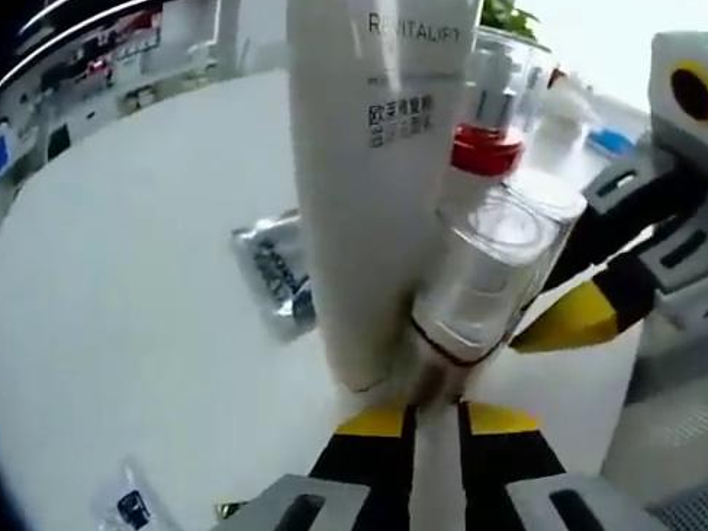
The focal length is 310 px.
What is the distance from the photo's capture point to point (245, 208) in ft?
0.92

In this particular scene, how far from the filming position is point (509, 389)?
15.2 centimetres

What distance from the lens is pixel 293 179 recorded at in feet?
1.05

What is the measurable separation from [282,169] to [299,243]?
0.14 m

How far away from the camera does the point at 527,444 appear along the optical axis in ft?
0.22

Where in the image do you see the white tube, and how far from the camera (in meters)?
[369, 161], 0.060 meters

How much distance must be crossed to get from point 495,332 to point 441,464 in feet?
0.30

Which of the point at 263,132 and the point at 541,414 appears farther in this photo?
the point at 263,132

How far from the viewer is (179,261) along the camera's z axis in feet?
0.75

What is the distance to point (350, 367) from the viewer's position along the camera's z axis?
111mm

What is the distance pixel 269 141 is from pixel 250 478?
1.301ft

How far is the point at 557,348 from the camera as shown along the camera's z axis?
0.10 m

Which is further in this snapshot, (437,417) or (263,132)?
(263,132)

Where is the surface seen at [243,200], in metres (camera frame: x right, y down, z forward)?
(-0.112, -0.063, 0.288)

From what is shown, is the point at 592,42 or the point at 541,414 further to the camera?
the point at 592,42

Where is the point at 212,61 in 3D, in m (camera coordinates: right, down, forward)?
(-1.140, -1.450, 1.726)

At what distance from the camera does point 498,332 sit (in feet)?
0.26

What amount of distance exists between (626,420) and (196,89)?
114.9 cm
